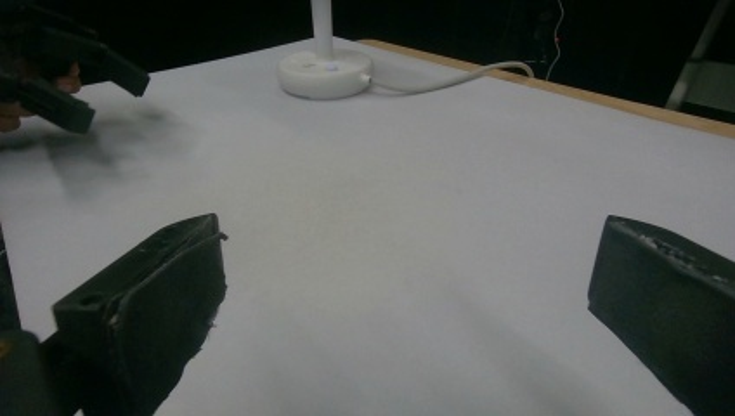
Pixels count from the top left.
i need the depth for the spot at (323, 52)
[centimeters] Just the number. 44.3
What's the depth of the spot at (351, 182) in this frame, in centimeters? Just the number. 29.0
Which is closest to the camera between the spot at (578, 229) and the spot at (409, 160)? spot at (578, 229)
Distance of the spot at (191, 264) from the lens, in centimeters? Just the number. 7.3
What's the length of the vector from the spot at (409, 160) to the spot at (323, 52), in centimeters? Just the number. 21.0
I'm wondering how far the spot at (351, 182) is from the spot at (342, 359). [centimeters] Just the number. 14.8
